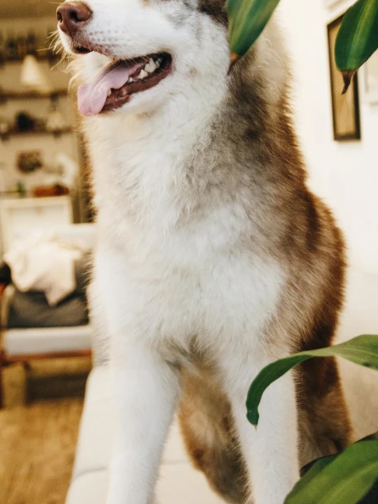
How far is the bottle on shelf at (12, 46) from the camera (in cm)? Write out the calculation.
Opposite edges: (10, 34), (12, 58)
Actual span ≈ 33.5 cm
Span in the image = √((12 - 10)² + (58 - 34)²) = 24 px
Focal length ≈ 550 px
Depth = focal length × actual span / span in the image = 550 × 33.5 / 24 = 767.7 cm
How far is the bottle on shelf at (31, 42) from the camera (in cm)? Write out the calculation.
Opposite edges: (31, 32), (31, 55)
Actual span ≈ 31.3 cm
Span in the image = 55 - 32 = 23 px
Depth = focal length × actual span / span in the image = 550 × 31.3 / 23 = 748.5 cm
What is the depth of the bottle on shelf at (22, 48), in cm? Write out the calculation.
Opposite edges: (21, 35), (22, 60)
Actual span ≈ 34.0 cm
Span in the image = √((22 - 21)² + (60 - 35)²) = 25 px
Depth = focal length × actual span / span in the image = 550 × 34.0 / 25 = 748.0 cm
